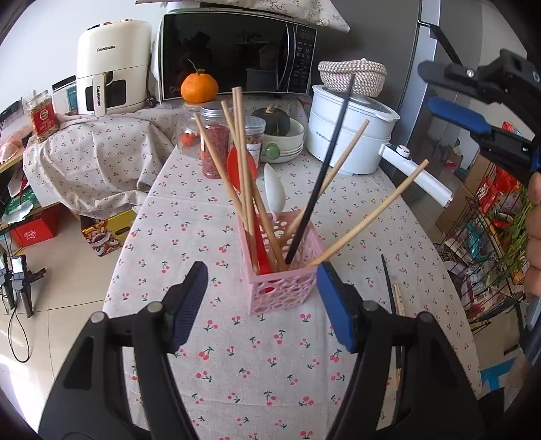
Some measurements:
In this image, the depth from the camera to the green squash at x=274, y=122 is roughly 0.43 meters.
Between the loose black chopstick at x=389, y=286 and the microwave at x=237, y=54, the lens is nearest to the loose black chopstick.
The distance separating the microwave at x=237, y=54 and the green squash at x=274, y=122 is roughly 0.24 meters.
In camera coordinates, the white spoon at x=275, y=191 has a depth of 0.20 meters.
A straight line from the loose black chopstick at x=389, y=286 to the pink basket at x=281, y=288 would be 0.20 meters long.
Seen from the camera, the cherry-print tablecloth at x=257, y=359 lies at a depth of 0.19 meters.
